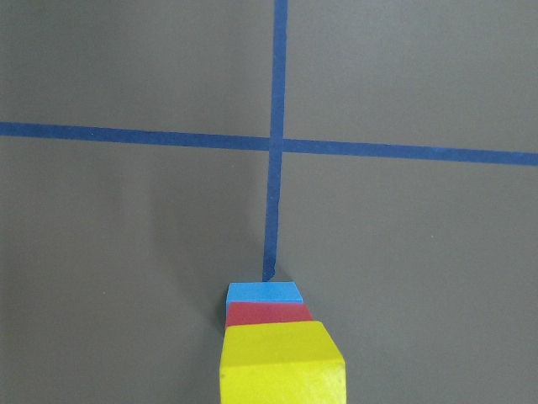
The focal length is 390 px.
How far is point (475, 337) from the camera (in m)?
0.310
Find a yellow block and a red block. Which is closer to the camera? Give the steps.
Yellow block: pixel (277, 362), depth ≈ 16.4 cm
Red block: pixel (241, 313), depth ≈ 22.3 cm
Compare the depths: 16.4 < 22.3
Closer to the camera: yellow block
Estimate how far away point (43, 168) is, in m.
0.287
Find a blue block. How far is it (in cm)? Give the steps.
Position in the image: (279, 292)
Endpoints: (227, 296), (297, 289)
Apparent span = √((297 - 227)² + (296 - 289)²) = 70 px
True span ≈ 5.1 cm
Distance = focal length · true span / apparent span = 390 · 5.1 / 70 = 28.4 cm
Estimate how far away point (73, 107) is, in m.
0.286
